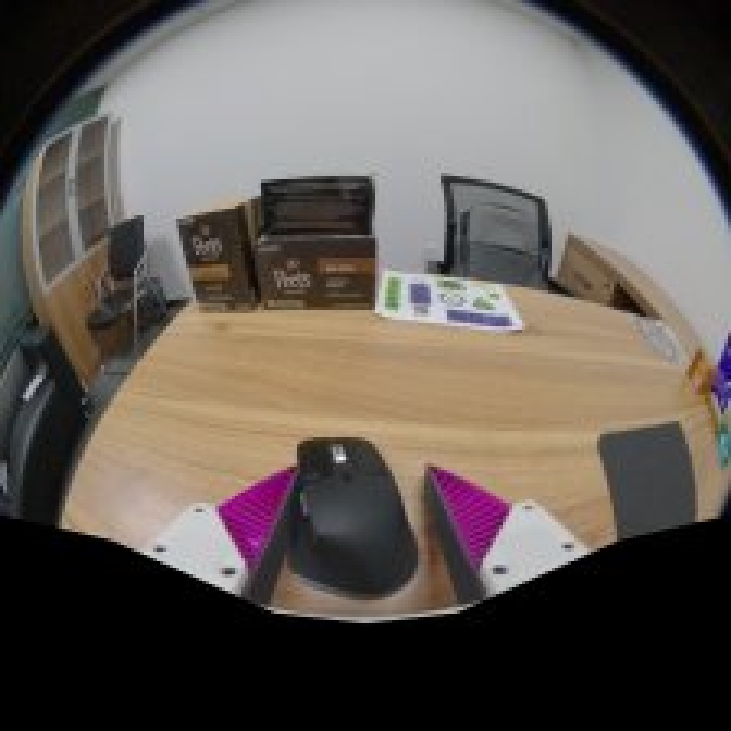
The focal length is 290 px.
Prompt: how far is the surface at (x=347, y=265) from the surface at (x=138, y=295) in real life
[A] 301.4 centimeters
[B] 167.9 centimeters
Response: [B]

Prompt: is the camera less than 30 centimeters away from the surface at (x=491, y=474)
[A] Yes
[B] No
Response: [A]

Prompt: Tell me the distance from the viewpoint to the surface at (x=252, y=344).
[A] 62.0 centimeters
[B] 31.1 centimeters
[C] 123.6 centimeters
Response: [B]

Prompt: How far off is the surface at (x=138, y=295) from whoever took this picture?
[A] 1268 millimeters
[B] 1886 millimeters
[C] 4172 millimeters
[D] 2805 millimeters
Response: [A]

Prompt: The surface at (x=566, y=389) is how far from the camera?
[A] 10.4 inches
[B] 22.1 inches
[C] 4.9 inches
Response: [A]

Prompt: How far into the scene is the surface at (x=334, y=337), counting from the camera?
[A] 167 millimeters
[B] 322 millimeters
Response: [B]

